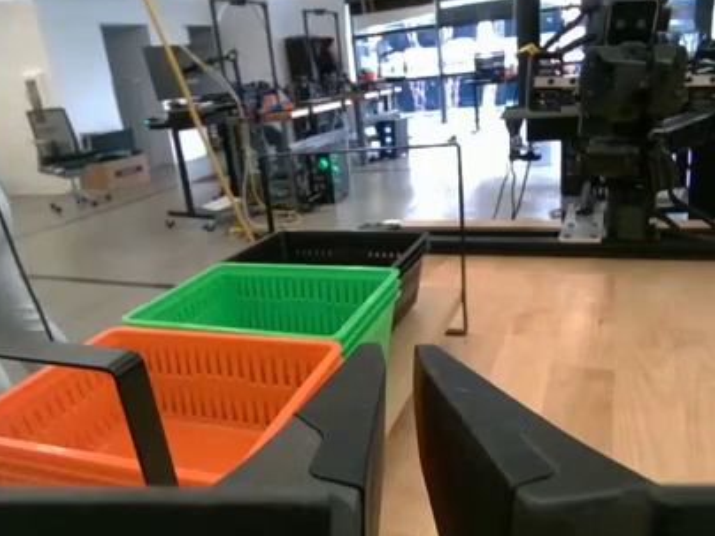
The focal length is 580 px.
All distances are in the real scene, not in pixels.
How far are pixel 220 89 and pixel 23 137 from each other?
2.13m

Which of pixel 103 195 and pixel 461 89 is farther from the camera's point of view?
pixel 103 195

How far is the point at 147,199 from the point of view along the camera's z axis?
18.634ft

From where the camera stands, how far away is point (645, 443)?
381 millimetres

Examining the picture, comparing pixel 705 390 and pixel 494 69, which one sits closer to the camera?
pixel 705 390

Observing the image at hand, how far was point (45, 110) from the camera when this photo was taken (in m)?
5.10

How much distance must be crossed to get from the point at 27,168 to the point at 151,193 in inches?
46.47

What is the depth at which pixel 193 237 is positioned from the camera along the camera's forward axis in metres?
4.71

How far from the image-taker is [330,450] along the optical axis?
6.5cm

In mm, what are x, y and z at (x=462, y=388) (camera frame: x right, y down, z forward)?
(15, 18, 84)

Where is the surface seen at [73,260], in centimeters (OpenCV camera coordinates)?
(-218.3, -5.4, 437.1)

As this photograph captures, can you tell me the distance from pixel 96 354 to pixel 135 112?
6.02 meters

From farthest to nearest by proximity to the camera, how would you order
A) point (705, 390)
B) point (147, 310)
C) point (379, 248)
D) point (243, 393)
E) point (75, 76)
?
point (75, 76), point (379, 248), point (705, 390), point (147, 310), point (243, 393)

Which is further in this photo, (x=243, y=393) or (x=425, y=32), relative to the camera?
(x=425, y=32)

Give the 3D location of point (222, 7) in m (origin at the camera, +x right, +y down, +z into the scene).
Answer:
(-1.198, -2.300, 5.055)

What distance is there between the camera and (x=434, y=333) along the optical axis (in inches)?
18.77

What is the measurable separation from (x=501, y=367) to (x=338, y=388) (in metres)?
0.44

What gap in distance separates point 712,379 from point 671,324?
0.338 feet

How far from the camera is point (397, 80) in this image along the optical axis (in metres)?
4.89

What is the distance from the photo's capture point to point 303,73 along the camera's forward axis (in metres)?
5.05

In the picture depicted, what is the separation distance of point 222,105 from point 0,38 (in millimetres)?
2334

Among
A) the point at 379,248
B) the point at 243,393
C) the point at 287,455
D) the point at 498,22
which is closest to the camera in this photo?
the point at 287,455

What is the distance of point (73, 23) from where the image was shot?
17.052 ft
